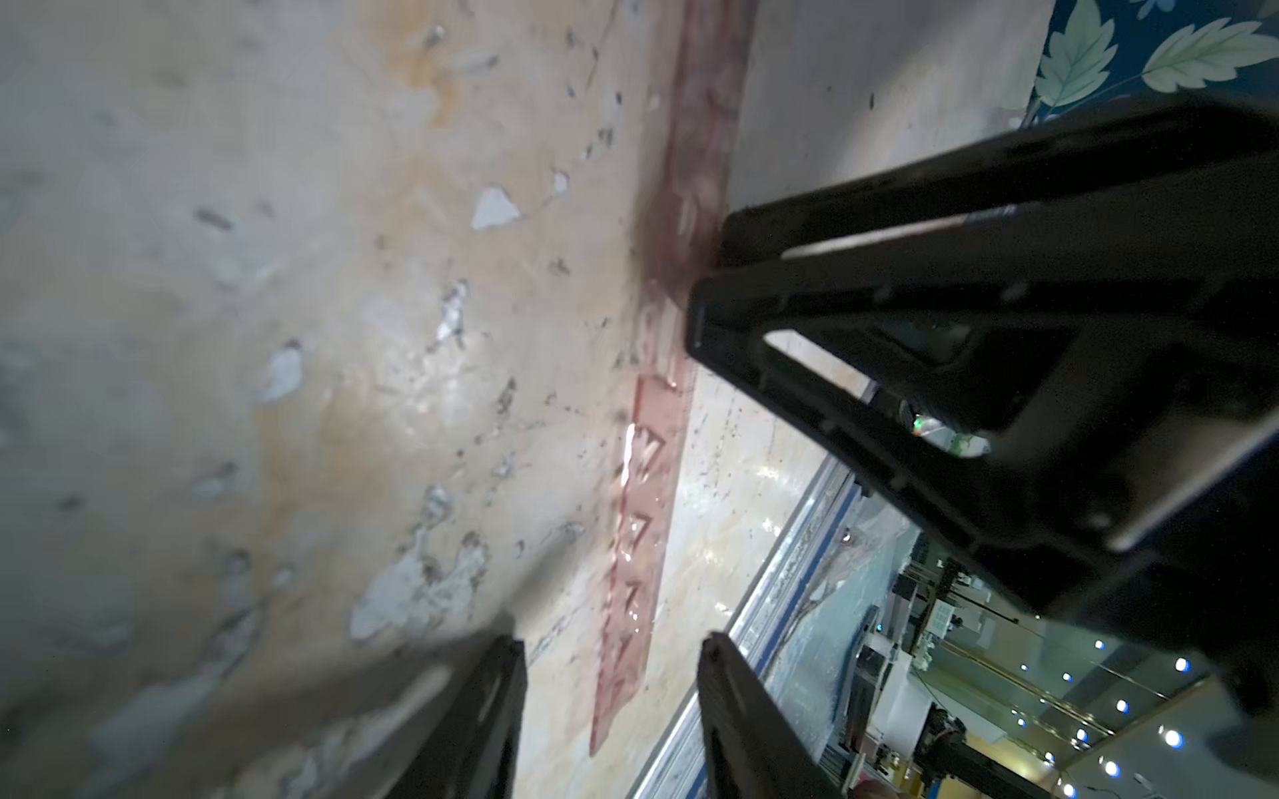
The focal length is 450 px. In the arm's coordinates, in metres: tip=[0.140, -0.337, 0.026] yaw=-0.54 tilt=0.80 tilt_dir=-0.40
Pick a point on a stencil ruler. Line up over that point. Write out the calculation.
Stencil ruler: at (641, 499)
Where the gripper would land: (565, 607)
Gap right in the image ≈ 0.027 m
Gap up in the image ≈ 0.016 m
Image right, in the arm's axes = (cos(yaw), sin(yaw)) = (cos(-0.54), sin(-0.54)) = (0.858, -0.514)
Image up, in the arm's axes = (-sin(yaw), cos(yaw)) = (0.514, 0.858)
Move = gap right * image right + gap up * image up = 0.027 * (0.858, -0.514) + 0.016 * (0.514, 0.858) = (0.031, 0.000) m
New position = tip + move = (0.140, -0.337) + (0.031, 0.000) = (0.171, -0.337) m
Distance to move = sqrt(0.031^2 + 0.000^2) = 0.031 m
Already lined up (within 0.02 m)? 0.031 >= 0.02, so no
